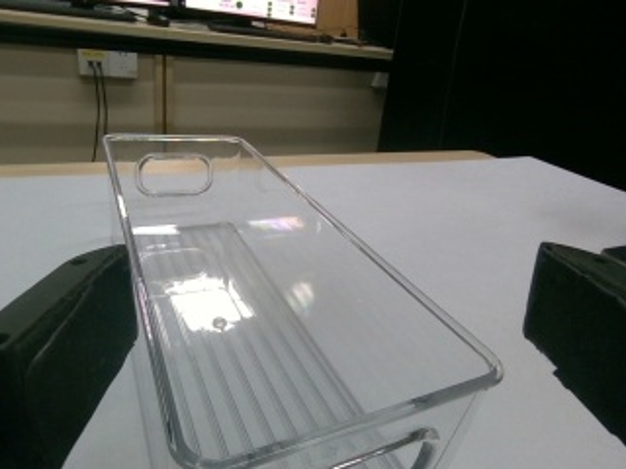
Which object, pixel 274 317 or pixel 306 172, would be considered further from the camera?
pixel 306 172

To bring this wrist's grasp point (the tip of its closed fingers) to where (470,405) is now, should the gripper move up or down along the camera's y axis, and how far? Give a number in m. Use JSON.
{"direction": "down", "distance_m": 0.043}

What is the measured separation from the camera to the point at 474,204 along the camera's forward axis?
485 millimetres

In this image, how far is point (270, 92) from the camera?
1694 mm

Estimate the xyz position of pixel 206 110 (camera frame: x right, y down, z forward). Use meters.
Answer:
(-0.405, -0.470, 1.583)

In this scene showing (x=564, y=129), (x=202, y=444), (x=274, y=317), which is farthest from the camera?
(x=564, y=129)

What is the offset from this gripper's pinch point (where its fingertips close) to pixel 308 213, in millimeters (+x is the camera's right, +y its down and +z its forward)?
(-6, -18, 115)

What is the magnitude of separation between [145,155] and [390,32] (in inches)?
83.66

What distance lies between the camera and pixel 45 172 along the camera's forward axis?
0.436m

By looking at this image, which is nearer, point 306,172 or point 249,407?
point 249,407

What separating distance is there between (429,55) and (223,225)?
4.482ft

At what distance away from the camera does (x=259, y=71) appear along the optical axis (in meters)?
1.626

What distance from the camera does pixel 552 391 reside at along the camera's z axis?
0.776 feet

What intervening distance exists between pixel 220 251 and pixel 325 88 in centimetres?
165.0

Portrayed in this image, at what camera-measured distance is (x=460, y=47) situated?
147.4 centimetres

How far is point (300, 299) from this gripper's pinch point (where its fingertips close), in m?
0.142

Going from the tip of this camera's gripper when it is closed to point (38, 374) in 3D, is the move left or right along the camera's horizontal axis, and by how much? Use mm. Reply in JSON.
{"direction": "left", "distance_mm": 42}

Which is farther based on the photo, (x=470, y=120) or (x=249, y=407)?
(x=470, y=120)

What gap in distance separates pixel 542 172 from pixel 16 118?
4.563 ft

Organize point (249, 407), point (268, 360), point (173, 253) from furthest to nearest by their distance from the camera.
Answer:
1. point (173, 253)
2. point (268, 360)
3. point (249, 407)

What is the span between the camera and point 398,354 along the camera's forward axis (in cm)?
17.4

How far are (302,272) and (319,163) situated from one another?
0.378 metres

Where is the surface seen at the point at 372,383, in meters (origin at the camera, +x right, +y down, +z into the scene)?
(0.027, 0.068, 0.194)

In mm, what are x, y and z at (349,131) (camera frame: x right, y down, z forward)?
(167, -483, 2009)

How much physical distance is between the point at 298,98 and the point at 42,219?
1.566 metres

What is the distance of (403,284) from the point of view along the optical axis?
0.545 ft

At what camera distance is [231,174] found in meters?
0.321
